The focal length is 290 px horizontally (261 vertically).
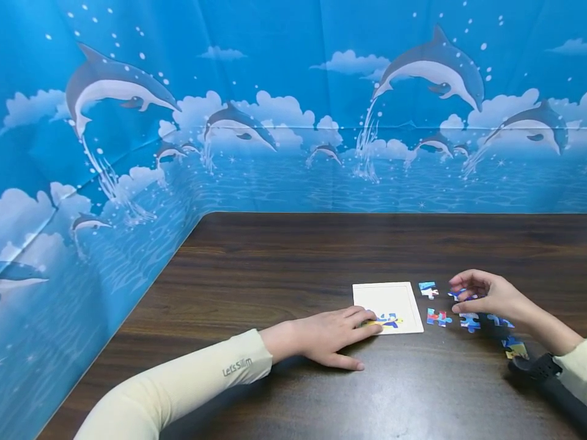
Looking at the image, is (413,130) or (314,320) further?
(413,130)

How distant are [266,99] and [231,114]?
3.30 inches

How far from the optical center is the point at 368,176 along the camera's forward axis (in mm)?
640

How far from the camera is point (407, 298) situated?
49.4 centimetres

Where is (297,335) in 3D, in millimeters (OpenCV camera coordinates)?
(7, 174, 397)

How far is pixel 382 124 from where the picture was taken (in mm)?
553

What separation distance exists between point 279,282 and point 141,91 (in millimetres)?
465

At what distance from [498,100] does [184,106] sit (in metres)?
0.61

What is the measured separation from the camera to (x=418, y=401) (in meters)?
0.37

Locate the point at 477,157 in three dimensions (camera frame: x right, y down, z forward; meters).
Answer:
(0.381, -0.145, 0.549)

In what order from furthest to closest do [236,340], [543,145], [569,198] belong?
[569,198] > [543,145] > [236,340]

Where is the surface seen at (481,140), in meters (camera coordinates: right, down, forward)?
(0.372, -0.175, 0.523)

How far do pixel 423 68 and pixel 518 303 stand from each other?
0.44m

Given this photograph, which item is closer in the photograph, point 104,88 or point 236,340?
point 236,340

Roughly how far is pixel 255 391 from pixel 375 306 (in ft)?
0.76

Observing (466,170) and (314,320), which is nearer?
(314,320)

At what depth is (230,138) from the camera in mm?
657

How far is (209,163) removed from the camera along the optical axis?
2.374 feet

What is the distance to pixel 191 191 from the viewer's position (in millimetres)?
753

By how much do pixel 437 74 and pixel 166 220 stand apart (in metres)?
0.63

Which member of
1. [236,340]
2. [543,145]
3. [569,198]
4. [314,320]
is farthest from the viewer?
[569,198]

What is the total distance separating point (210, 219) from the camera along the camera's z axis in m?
0.84

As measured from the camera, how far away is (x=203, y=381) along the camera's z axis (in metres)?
0.34
